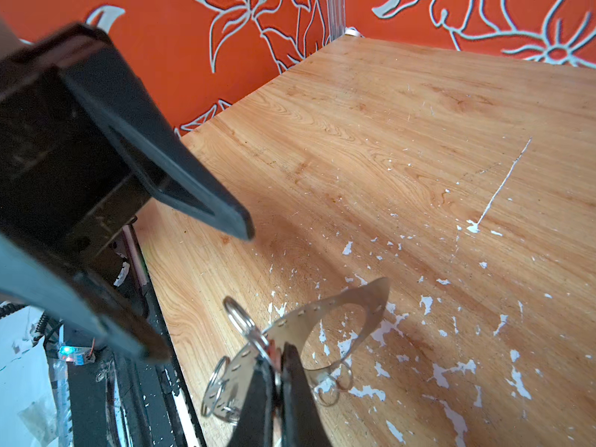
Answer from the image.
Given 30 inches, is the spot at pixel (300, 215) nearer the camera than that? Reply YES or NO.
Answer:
YES.
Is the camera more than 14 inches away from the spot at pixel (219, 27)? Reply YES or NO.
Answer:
YES.
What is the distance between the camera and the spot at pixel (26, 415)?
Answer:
10.5 inches.
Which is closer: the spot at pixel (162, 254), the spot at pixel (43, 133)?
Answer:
The spot at pixel (43, 133).
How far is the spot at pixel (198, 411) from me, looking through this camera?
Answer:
9.6 inches.
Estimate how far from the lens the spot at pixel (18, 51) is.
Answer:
3.2 inches.
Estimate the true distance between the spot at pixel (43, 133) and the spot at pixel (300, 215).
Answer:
11.7 inches.
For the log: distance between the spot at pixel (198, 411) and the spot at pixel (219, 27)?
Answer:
27.2 inches.
